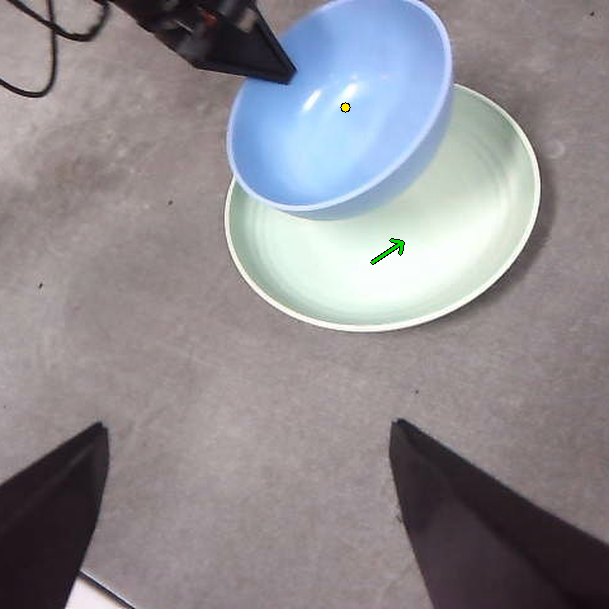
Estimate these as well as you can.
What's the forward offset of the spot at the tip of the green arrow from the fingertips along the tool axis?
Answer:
264 mm or so.
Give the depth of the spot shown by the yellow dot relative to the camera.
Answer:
387 mm from the camera.
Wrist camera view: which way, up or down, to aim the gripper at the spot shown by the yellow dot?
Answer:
The answer is up.
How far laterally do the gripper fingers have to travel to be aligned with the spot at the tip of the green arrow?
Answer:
From here, 103 mm right.
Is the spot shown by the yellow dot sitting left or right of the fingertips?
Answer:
The answer is right.
